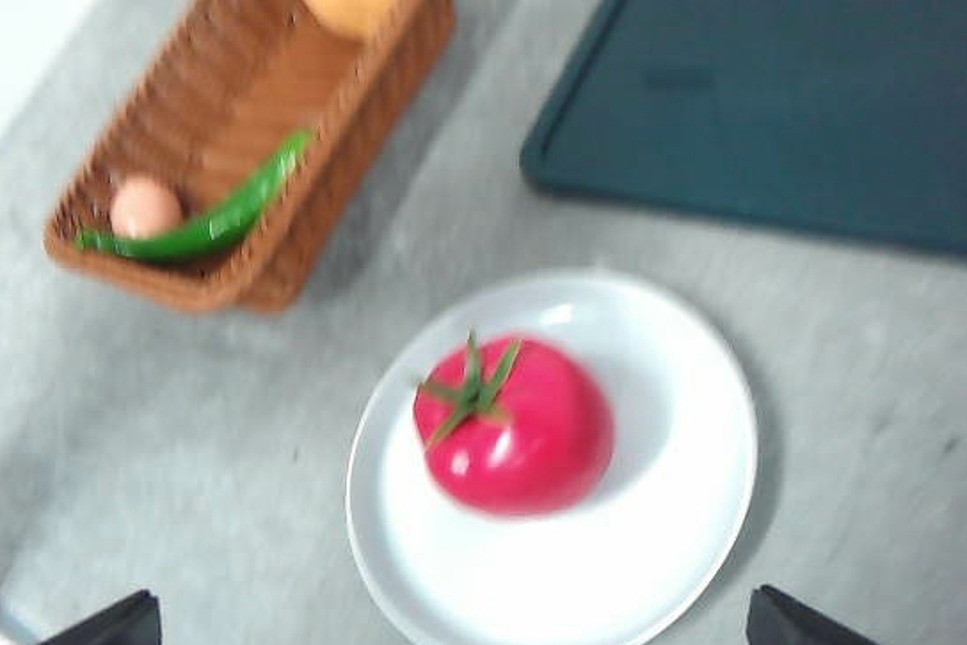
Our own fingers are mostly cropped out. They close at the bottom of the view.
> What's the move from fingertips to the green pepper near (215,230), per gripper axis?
143 millimeters to the left, then 5 millimeters up, then 390 millimeters forward
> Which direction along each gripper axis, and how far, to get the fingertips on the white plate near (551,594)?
41 millimeters to the right, then 117 millimeters down, then 183 millimeters forward
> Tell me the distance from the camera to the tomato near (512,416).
307 millimeters
